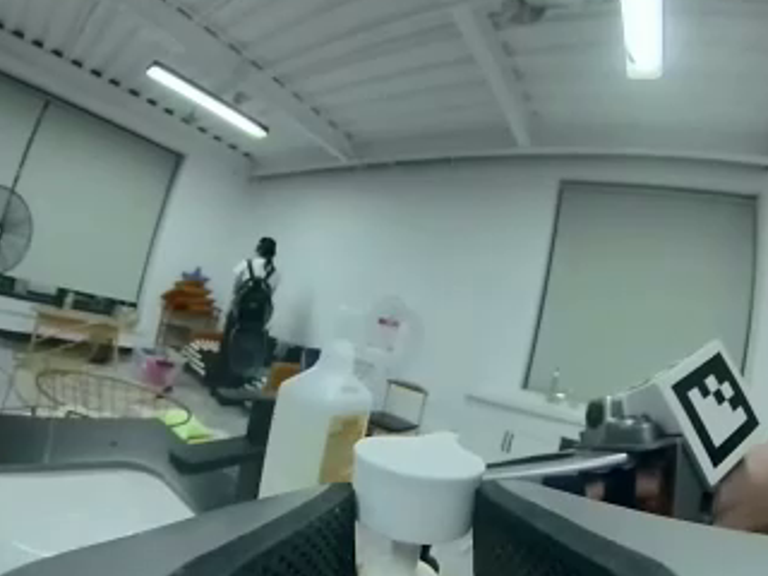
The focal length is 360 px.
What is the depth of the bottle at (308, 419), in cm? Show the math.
Actual span ≈ 9.2 cm
Opposite edges: (273, 412), (363, 430)
Apparent span = √((363 − 273)² + (430 − 412)²) = 92 px
Depth = focal length × actual span / apparent span = 360 × 9.2 / 92 = 36.0 cm
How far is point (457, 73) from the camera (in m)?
2.423
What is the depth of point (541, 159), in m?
3.030
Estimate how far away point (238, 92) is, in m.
3.074
